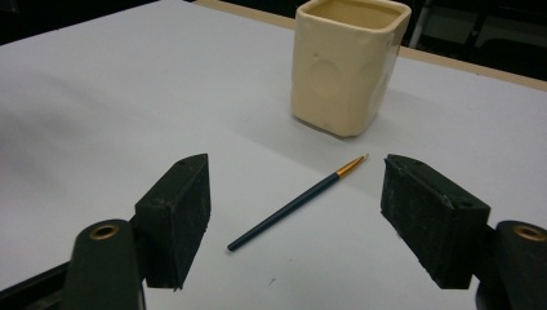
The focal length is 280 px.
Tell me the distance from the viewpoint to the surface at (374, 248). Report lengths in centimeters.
The z-distance from the camera to the surface at (374, 248) is 19.9 cm.
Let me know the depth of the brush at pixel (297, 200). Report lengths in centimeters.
In camera coordinates, the brush at pixel (297, 200) has a depth of 22.2 cm.
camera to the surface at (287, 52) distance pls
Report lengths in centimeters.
From the viewpoint of this photo, the surface at (287, 52) is 42.6 cm away.
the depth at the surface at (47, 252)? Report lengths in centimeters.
From where the picture was taken, the surface at (47, 252) is about 19.3 cm away.
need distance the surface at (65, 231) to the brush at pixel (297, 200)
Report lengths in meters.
The direct distance between the surface at (65, 231) and the brush at pixel (297, 200) works out to 0.174 m.
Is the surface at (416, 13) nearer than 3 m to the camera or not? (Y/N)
Y.
